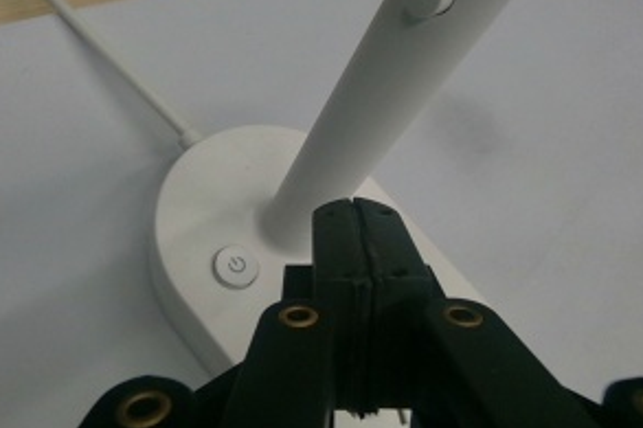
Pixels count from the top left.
So how far away from us is the round power button in this picture? (in inches) No need to be exact.
Answer:
Maybe 7 inches.
